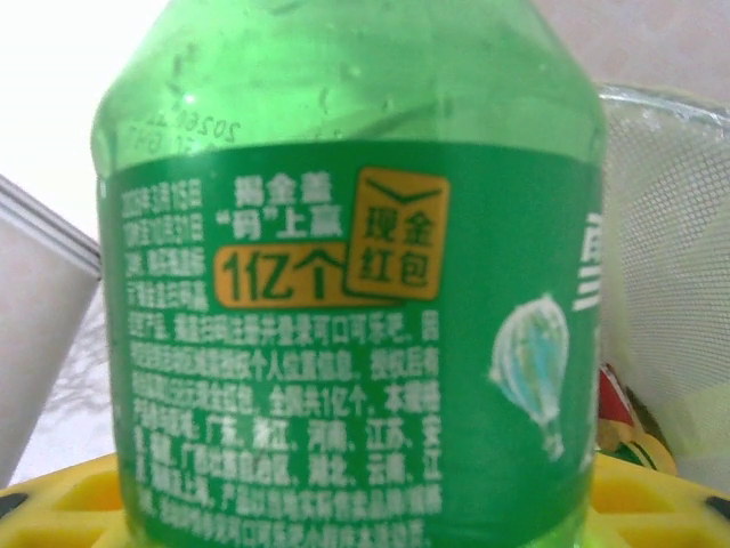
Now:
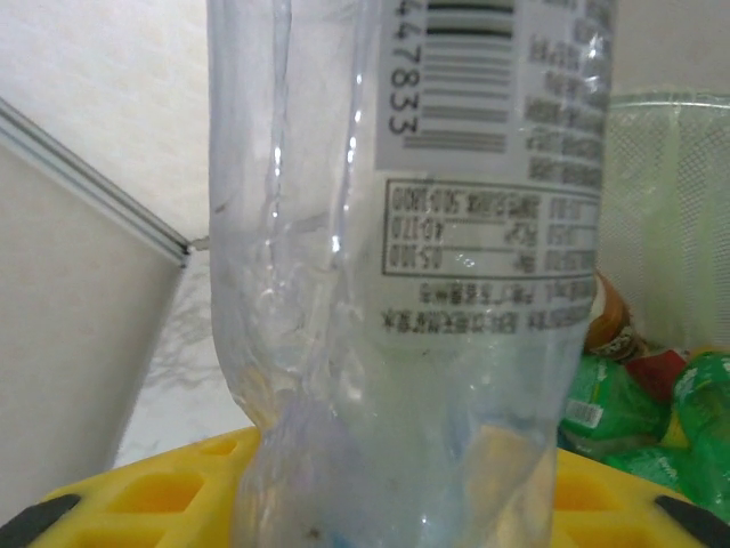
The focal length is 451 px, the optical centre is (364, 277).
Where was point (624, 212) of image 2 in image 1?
hidden
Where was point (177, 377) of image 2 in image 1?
[81, 400]
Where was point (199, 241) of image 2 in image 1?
hidden
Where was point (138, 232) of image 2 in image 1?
[48, 241]
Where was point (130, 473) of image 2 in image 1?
on the gripper
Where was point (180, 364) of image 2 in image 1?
[86, 386]
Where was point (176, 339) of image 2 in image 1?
[85, 358]
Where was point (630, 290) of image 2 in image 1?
hidden
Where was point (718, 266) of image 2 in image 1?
[626, 276]
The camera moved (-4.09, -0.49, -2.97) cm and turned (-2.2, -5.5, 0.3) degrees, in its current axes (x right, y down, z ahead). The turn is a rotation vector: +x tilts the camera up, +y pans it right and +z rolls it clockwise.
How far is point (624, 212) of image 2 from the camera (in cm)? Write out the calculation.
Match in image 1: hidden, so can't triangulate
Depth by eye ≈ 28.9 cm
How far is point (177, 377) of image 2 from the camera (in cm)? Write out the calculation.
Match in image 1: (81, 400)
Lens distortion: small
With the camera's turn undone = (81, 400) rotated by (2.2, 5.5, -0.3) degrees = (141, 377)
Parallax in x = 141 − 177 = -36 px
Pixels from centre = 141 − 364 = -223 px
Depth = (focal length × move right − pixels from centre × move ahead) / parallax = (451 × (-4.09) − (-223) × (-2.97)) / (-36) = (-1844.59 − 662.31) / (-36) = -2506.9 / (-36) = 69.6 cm
